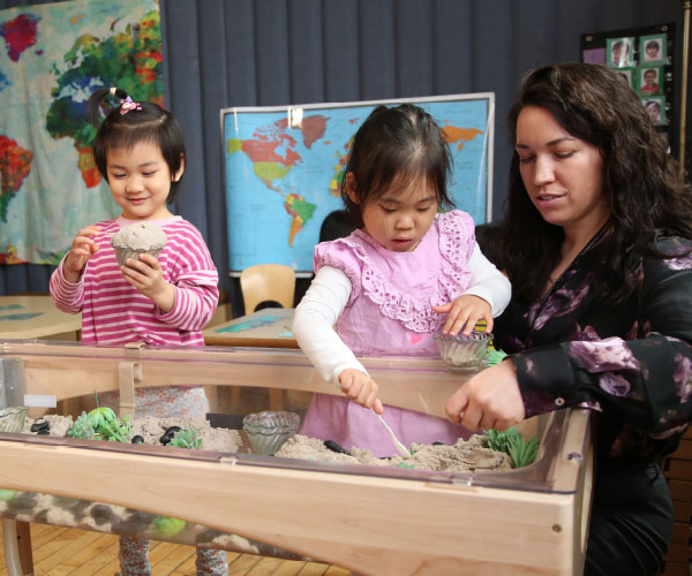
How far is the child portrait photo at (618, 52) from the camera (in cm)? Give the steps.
Endpoints: (620, 37), (620, 68)
Physical size: about 16.1 cm
Size in the image = 68 - 37 = 31 px
Focal length: about 630 px
Depth = focal length * physical size / size in the image = 630 * 16.1 / 31 = 327.2 cm
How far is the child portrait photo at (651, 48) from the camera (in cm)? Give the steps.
Endpoints: (653, 34), (653, 63)
Physical size: about 14.8 cm
Size in the image = 63 - 34 = 29 px
Depth = focal length * physical size / size in the image = 630 * 14.8 / 29 = 321.5 cm
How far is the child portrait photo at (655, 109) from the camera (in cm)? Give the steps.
Endpoints: (657, 96), (657, 126)
Physical size: about 15.4 cm
Size in the image = 126 - 96 = 30 px
Depth = focal length * physical size / size in the image = 630 * 15.4 / 30 = 323.4 cm
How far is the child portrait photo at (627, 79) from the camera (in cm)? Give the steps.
Endpoints: (617, 69), (633, 89)
Physical size: about 13.7 cm
Size in the image = sqrt((633 - 617)^2 + (89 - 69)^2) = 26 px
Depth = focal length * physical size / size in the image = 630 * 13.7 / 26 = 332.0 cm
